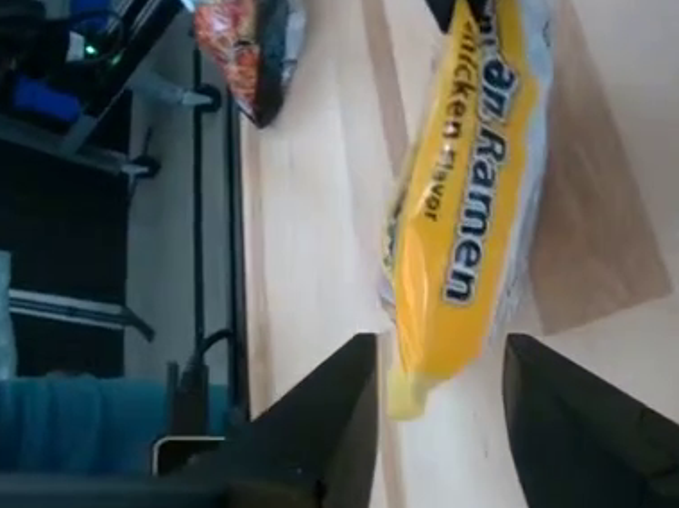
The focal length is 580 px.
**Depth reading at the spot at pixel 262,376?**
approx. 325 mm

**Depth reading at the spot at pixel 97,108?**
approx. 660 mm

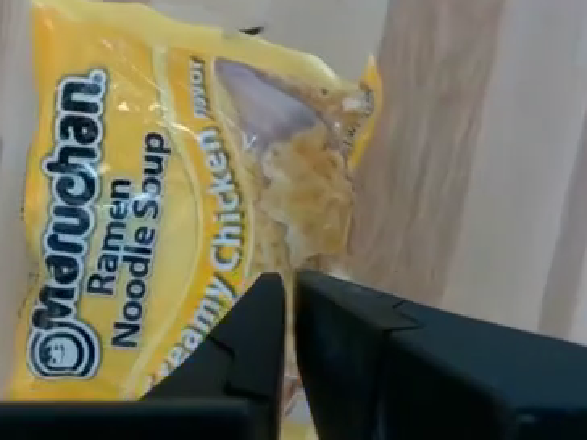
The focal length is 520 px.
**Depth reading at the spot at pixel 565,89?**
approx. 219 mm

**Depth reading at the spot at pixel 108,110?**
approx. 152 mm

